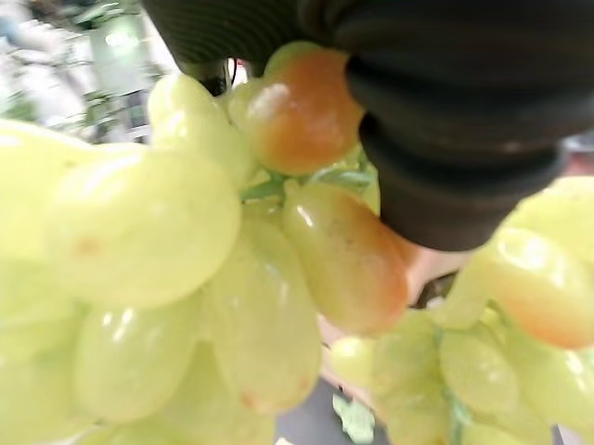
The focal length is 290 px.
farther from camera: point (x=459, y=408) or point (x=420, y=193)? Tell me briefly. Seen from the camera, of point (x=459, y=408) and point (x=420, y=193) the further one is point (x=459, y=408).
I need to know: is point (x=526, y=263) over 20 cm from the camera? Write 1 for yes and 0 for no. 0
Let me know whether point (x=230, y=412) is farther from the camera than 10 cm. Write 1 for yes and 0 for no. 0
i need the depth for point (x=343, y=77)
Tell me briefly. The range from the camera to point (x=343, y=77) is 7.2 cm.
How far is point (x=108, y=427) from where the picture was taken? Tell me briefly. Point (x=108, y=427) lies at roughly 7.3 cm from the camera.
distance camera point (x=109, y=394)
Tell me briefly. In this image, the depth of point (x=109, y=394) is roughly 6.8 cm.
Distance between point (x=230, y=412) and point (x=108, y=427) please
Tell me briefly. The direct distance between point (x=230, y=412) and point (x=108, y=427) works out to 3.0 cm.
